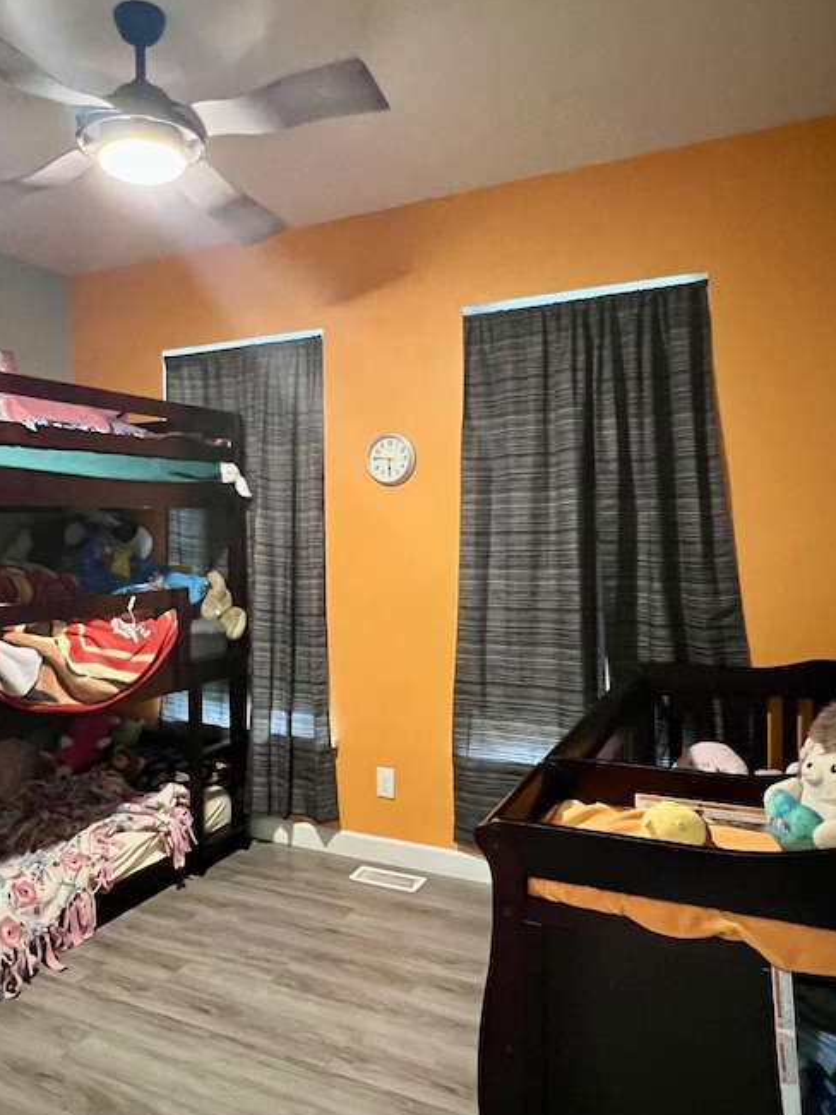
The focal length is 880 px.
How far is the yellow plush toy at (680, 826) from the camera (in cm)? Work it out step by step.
Edges: (641, 820), (709, 828)
Physical size: about 11.5 cm
Size in the image = sqrt((709 - 641)^2 + (828 - 820)^2) = 68 px
Depth = focal length * physical size / size in the image = 880 * 11.5 / 68 = 148.8 cm
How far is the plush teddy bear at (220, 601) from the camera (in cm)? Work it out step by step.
Edges: (205, 575), (243, 635)
Physical size: about 28.7 cm
Size in the image = sqrt((243 - 205)^2 + (635 - 575)^2) = 71 px
Depth = focal length * physical size / size in the image = 880 * 28.7 / 71 = 355.7 cm
